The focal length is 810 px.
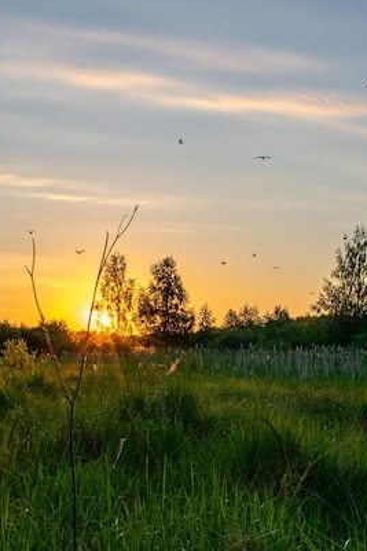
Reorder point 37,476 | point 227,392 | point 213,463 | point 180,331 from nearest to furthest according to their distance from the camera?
point 37,476
point 213,463
point 227,392
point 180,331

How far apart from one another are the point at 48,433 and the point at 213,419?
6.12 ft

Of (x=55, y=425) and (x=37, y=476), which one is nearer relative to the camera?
(x=37, y=476)

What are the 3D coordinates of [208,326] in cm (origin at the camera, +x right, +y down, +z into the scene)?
(152, 311, 4967)

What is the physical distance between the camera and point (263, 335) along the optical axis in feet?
123

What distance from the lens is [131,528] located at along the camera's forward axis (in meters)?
3.83

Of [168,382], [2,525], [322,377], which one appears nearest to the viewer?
[2,525]

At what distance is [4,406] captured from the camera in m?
8.77

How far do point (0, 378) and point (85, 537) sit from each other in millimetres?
6331

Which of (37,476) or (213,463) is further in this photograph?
(213,463)

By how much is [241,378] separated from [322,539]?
1106 cm

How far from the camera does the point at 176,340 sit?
2045 inches

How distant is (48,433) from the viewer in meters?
6.65

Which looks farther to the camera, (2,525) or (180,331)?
(180,331)

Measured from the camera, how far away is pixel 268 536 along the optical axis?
3761 mm

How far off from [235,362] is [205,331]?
88.4 feet

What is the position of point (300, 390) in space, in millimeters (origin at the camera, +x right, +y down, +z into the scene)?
(1669, 1649, 11640)

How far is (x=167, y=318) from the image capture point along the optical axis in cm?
5396

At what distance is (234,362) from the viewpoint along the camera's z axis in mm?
22134

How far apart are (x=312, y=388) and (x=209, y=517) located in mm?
9057

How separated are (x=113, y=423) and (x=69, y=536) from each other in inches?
121

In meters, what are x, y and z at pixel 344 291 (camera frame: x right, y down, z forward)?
(8.99, 0.94, 45.23)

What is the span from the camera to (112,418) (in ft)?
23.9
